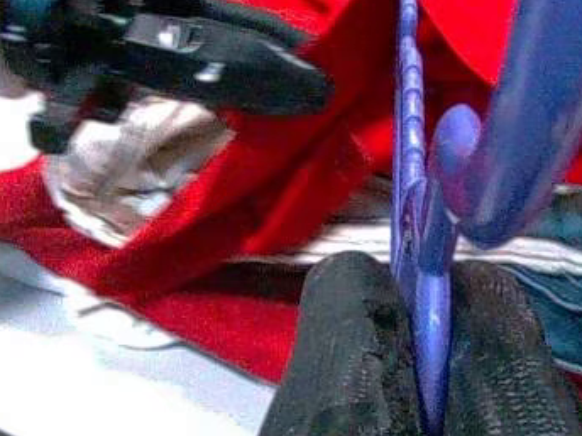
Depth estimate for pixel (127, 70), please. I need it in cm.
22.6 centimeters

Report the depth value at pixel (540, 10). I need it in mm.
45 millimeters

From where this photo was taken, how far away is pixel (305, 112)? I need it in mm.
227 millimeters

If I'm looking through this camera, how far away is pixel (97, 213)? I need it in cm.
31.5 centimeters

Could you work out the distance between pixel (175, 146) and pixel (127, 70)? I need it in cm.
12.5 centimeters

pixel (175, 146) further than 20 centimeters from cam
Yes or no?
yes

